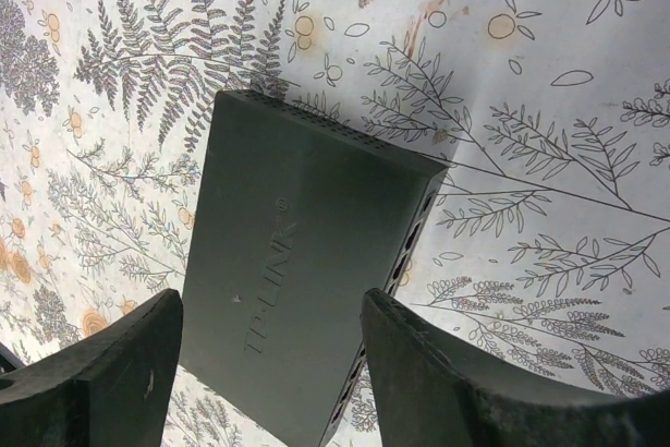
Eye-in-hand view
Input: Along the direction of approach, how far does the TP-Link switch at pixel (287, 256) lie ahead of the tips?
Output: 46mm
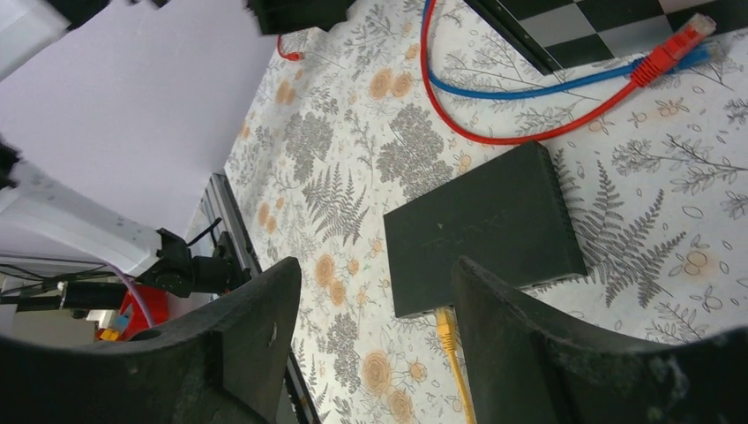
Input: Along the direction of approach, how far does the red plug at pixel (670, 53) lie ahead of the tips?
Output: 132mm
